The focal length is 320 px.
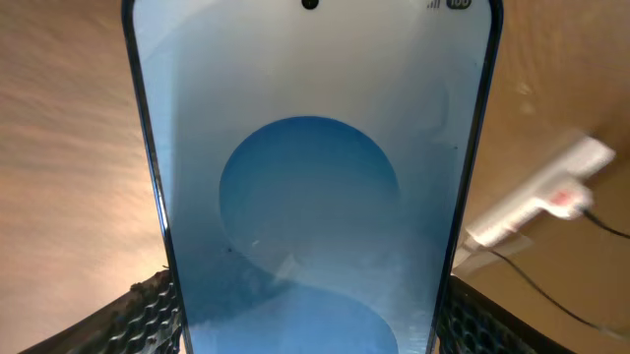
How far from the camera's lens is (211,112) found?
70mm

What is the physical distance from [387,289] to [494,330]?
2.7 cm

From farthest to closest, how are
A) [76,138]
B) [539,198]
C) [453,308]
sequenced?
[539,198] → [76,138] → [453,308]

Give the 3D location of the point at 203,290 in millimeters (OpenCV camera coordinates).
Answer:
(-31, 31, 88)

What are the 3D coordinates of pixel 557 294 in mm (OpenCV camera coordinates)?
(399, 193, 521)

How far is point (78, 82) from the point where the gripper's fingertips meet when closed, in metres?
0.106

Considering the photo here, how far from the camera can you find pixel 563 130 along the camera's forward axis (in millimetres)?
356

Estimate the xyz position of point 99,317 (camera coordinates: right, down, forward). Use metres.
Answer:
(-0.044, 0.028, 0.064)

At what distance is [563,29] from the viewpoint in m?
0.214

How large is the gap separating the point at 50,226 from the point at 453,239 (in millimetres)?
172

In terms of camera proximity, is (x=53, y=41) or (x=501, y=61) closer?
(x=53, y=41)

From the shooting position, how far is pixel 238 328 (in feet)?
0.305

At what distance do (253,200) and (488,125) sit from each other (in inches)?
9.92

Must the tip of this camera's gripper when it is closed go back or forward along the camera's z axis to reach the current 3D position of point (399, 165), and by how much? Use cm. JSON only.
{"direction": "back", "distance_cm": 2.1}

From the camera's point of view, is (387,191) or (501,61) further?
(501,61)

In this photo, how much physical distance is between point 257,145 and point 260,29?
0.024 m

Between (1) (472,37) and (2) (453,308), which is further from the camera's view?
(2) (453,308)

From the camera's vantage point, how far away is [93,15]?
3.84 inches

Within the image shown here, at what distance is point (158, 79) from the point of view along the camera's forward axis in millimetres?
68

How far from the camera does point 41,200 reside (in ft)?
0.444

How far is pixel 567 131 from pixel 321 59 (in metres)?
0.419

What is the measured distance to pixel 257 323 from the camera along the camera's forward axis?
9.2 centimetres

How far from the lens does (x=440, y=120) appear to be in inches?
2.78

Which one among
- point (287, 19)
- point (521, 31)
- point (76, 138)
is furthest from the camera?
point (521, 31)

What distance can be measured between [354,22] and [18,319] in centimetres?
24.5

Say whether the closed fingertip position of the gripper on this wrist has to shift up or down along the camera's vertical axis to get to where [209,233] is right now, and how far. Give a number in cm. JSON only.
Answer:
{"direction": "up", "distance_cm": 1.9}

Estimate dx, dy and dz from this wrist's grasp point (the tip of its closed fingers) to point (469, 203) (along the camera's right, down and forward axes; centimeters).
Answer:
(19.2, -0.2, 30.2)
